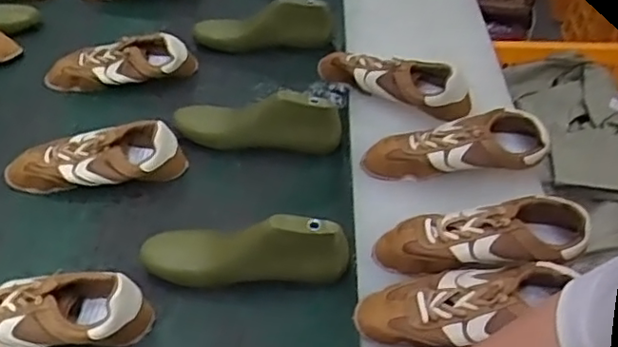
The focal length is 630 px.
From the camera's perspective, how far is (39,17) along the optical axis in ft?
3.886

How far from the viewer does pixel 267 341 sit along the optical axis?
715mm

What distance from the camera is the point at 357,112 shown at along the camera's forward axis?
96.9cm

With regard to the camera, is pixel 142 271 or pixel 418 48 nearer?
pixel 142 271

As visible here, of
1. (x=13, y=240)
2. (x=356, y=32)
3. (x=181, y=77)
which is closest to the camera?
(x=13, y=240)

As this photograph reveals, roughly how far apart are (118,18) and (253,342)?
784mm

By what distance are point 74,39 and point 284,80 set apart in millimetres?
403

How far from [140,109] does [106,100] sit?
0.057 meters

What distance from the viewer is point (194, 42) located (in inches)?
44.10

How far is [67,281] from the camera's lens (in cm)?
68.1

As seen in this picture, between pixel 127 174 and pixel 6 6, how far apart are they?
56.9 cm

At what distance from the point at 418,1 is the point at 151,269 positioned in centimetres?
77.7

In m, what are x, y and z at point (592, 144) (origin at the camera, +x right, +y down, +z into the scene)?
(0.492, -0.051, 1.086)

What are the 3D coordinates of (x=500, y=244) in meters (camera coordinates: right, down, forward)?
(0.206, 0.077, 0.674)

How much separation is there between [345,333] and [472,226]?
188mm

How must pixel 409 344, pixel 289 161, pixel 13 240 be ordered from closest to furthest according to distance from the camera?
pixel 409 344, pixel 13 240, pixel 289 161

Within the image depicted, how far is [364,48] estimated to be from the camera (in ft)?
3.979

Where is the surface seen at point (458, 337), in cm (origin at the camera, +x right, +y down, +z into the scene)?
(14.7, 16.1, 61.3)

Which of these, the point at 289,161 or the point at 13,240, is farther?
the point at 289,161

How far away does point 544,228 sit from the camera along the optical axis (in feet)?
2.513

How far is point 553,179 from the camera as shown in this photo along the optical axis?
3.340 feet

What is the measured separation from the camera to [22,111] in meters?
1.007

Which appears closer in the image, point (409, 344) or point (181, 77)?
point (409, 344)
